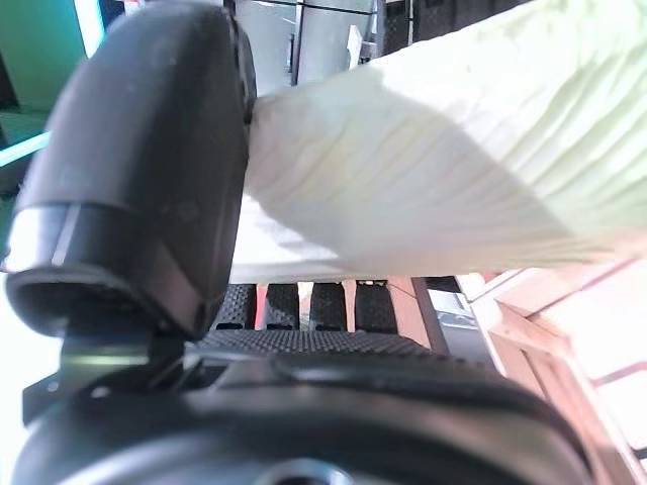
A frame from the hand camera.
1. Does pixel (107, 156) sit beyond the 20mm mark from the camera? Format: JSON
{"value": true}
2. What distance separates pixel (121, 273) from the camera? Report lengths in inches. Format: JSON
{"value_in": 1.8}
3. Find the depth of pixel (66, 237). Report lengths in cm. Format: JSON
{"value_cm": 4.5}
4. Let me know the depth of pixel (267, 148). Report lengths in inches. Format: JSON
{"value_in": 3.4}
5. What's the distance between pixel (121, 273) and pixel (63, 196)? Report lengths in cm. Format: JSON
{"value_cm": 1.5}
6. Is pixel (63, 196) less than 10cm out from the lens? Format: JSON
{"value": true}
